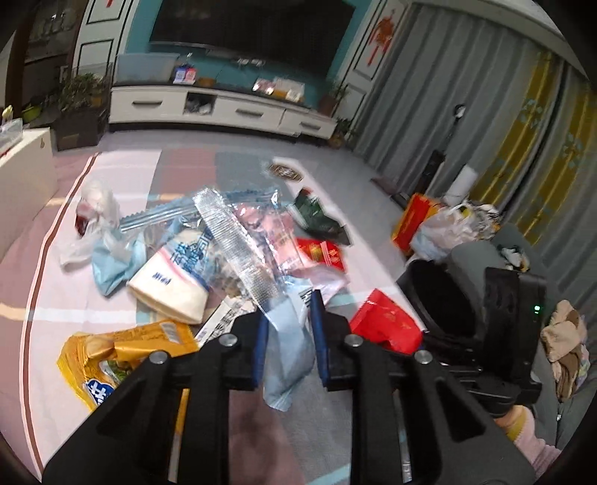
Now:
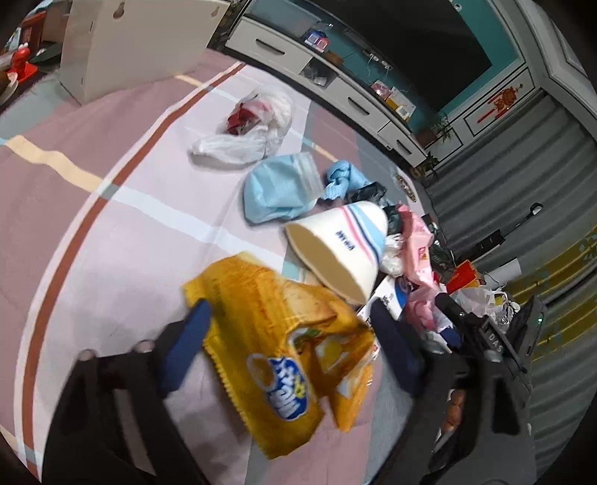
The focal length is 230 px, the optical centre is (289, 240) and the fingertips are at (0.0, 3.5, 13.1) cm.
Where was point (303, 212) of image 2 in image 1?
[136, 269]
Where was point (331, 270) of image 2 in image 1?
[159, 307]
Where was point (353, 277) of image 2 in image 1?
[170, 306]
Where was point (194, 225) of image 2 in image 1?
[75, 314]
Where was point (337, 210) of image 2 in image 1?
[156, 254]
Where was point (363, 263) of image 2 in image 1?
[181, 290]
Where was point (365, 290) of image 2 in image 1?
[187, 311]
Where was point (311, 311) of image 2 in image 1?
[96, 347]
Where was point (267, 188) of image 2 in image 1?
[101, 268]
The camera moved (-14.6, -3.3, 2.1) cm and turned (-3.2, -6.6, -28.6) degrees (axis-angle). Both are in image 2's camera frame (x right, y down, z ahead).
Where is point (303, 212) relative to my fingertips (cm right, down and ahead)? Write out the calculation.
In image 1: (136, 269)
Lens distortion: too large to triangulate
Estimated depth ≈ 19.8 cm
Right of the camera = (x - centre x) × depth / focal length = (303 - 289) × 19.8 / 230 = 1.2 cm
Down from the camera = (y - centre y) × depth / focal length = (212 - 240) × 19.8 / 230 = -2.4 cm
From the fingertips = (right, down, depth) - fingertips = (1.2, -2.4, 19.8) - (0.0, 3.5, 13.1) = (1.2, -5.9, 6.7) cm
Would closing now pinch that exact spot? no
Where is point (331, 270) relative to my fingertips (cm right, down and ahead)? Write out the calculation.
In image 1: (159, 307)
Lens distortion: too large to triangulate
Estimated depth ≈ 18.1 cm
Right of the camera = (x - centre x) × depth / focal length = (331 - 289) × 18.1 / 230 = 3.3 cm
Down from the camera = (y - centre y) × depth / focal length = (270 - 240) × 18.1 / 230 = 2.4 cm
From the fingertips = (right, down, depth) - fingertips = (3.3, 2.4, 18.1) - (0.0, 3.5, 13.1) = (3.3, -1.1, 5.0) cm
Would closing now pinch that exact spot? no
